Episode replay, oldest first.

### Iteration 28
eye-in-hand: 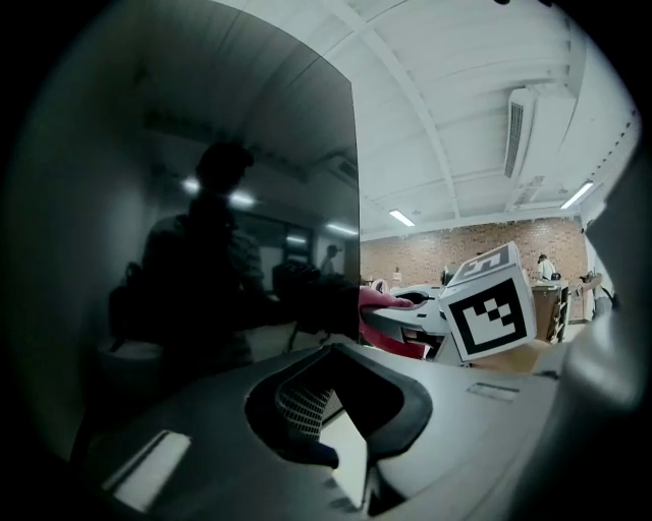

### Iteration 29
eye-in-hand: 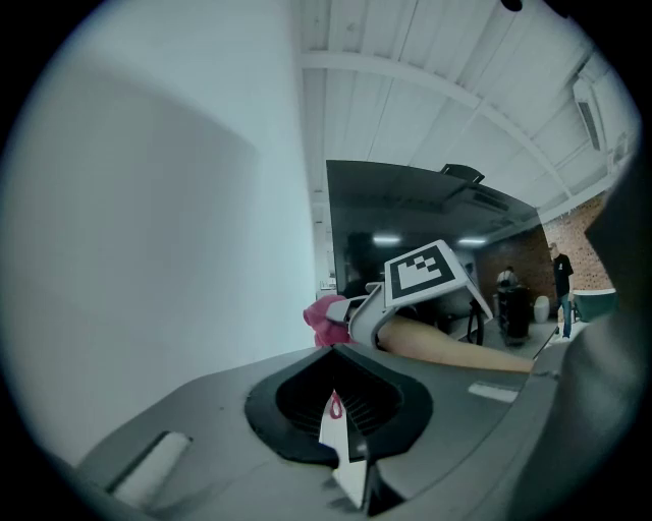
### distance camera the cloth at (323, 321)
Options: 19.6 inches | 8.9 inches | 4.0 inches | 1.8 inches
8.9 inches

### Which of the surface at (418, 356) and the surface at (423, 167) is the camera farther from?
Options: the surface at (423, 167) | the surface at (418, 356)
the surface at (423, 167)

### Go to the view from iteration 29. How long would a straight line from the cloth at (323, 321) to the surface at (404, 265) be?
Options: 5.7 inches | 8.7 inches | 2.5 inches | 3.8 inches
5.7 inches

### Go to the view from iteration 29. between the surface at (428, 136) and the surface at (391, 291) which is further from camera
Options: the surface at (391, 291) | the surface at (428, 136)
the surface at (428, 136)

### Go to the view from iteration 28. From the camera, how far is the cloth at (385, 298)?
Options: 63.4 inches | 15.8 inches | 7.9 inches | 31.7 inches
7.9 inches

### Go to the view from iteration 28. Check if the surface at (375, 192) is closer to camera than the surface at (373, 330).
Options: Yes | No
No

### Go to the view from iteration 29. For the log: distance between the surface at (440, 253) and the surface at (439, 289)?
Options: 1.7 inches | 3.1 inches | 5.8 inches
1.7 inches

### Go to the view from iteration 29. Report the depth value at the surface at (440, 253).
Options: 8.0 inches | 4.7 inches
4.7 inches

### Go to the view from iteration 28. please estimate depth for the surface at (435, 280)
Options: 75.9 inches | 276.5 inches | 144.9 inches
144.9 inches

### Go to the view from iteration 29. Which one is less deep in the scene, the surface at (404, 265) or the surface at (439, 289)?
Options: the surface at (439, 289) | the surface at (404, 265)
the surface at (439, 289)

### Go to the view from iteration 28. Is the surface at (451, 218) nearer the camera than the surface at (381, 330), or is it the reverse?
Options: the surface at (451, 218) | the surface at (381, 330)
the surface at (381, 330)

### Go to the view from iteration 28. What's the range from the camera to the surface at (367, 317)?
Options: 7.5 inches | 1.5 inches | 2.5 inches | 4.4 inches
7.5 inches

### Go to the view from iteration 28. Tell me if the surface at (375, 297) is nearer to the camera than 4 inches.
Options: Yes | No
No

